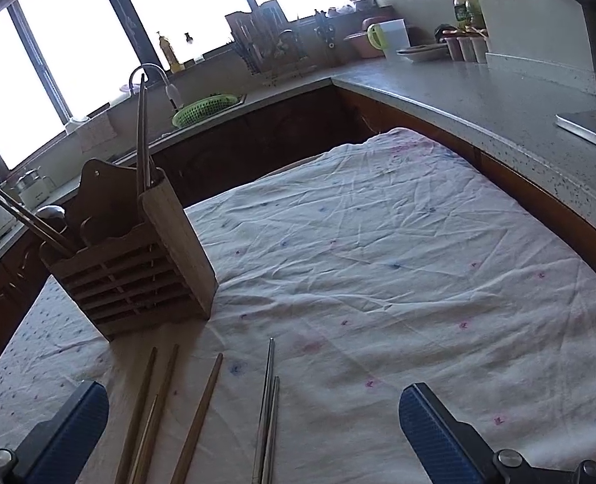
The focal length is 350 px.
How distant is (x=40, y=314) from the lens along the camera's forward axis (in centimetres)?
48.3

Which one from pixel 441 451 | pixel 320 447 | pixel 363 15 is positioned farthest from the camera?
pixel 363 15

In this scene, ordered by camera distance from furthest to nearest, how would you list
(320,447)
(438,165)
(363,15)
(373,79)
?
(363,15) > (373,79) > (438,165) > (320,447)

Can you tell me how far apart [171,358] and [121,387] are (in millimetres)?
61

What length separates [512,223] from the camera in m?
0.303

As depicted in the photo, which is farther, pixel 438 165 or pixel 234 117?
pixel 234 117

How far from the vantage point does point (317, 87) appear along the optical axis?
123.0 cm

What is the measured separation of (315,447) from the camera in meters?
0.190

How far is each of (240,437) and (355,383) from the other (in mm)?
88

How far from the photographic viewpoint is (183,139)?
126.7 centimetres

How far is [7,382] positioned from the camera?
0.339 metres

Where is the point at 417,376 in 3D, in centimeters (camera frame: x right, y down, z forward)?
(8.1, 8.7, 21.2)

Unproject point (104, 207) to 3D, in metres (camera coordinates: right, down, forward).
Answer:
(-0.202, -0.041, 0.329)

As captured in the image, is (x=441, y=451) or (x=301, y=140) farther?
(x=301, y=140)

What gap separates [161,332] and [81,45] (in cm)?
212.8

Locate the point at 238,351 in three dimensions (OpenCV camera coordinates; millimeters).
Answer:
(-49, 92, 282)

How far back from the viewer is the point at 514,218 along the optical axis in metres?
0.308

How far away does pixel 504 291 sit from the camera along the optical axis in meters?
0.242

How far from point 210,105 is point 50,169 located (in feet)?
3.934

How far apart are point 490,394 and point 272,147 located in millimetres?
1258

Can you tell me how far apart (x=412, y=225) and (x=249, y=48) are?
4.669 feet

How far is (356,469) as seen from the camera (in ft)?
0.556

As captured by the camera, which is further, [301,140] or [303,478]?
[301,140]
